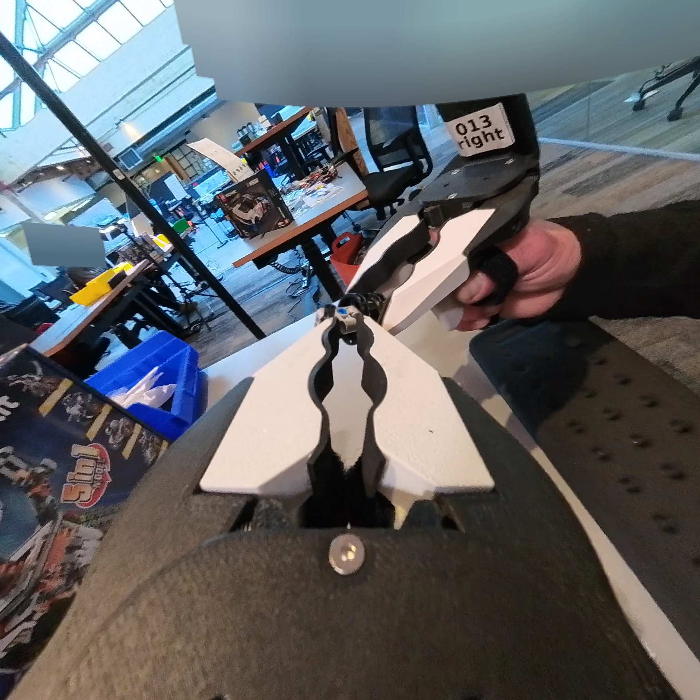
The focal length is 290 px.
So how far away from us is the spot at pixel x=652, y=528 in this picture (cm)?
16.2
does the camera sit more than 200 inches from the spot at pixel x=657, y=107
no
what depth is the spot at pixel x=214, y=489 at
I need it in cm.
6.3
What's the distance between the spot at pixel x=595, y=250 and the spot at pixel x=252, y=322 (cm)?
151.0
